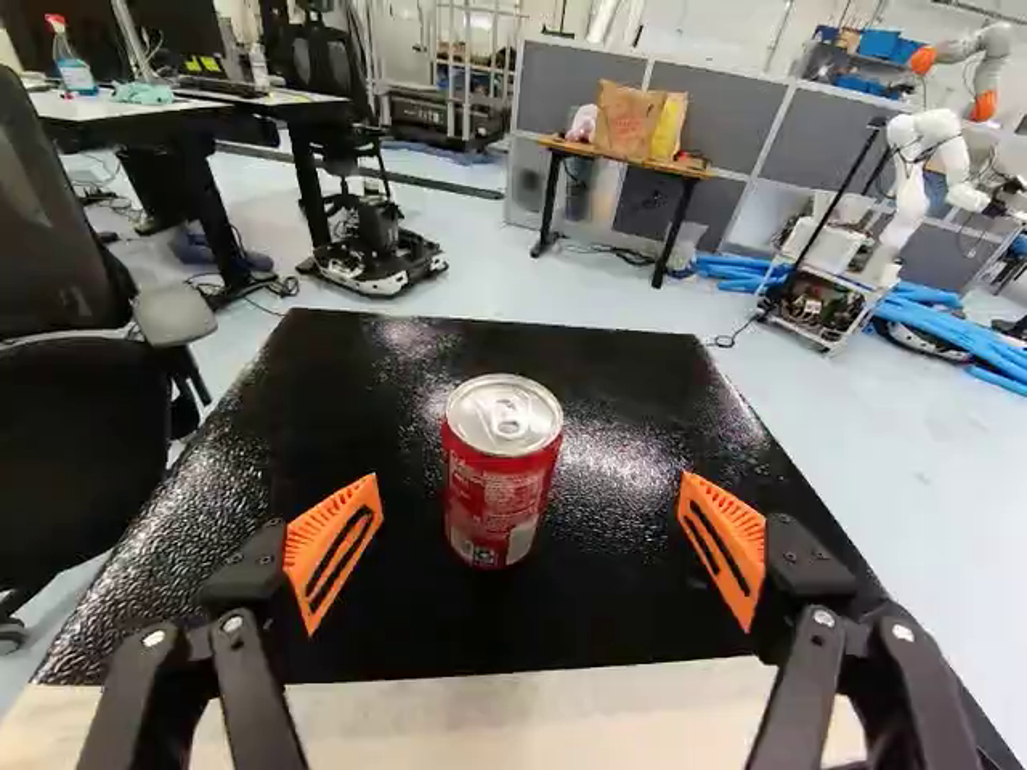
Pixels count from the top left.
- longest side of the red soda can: 10.9 centimeters.
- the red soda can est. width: 5.0 centimeters.
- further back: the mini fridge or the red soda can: The mini fridge.
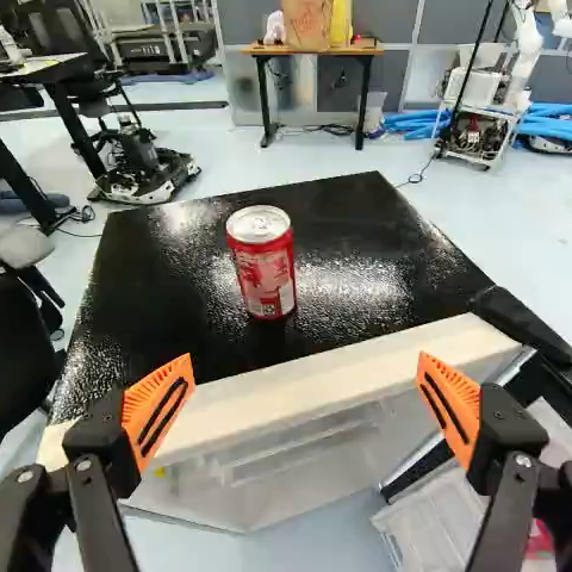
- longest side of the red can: 11.2 centimeters.
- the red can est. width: 5.0 centimeters.
